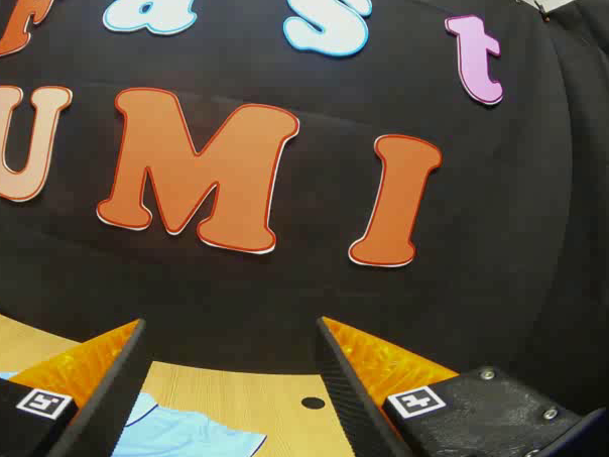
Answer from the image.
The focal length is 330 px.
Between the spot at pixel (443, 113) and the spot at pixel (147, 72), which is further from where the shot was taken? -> The spot at pixel (443, 113) lies farther out.
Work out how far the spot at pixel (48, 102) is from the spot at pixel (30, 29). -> Somewhere around 30.7cm.
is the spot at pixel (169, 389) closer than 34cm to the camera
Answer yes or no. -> No
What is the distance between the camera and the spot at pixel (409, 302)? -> About 67.4cm.
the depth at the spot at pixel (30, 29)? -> 44.0cm or so.
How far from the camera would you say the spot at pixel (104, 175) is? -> It's about 52.0cm away.
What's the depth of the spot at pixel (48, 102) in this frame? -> Roughly 47.5cm from the viewpoint.
